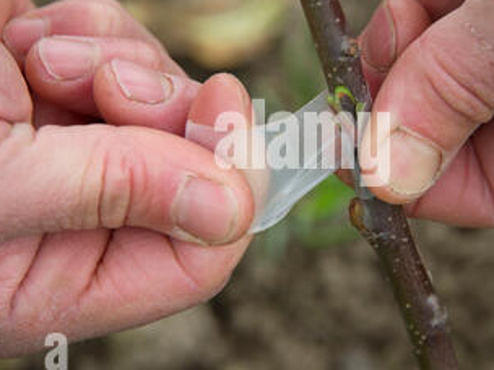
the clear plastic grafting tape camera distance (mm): 327
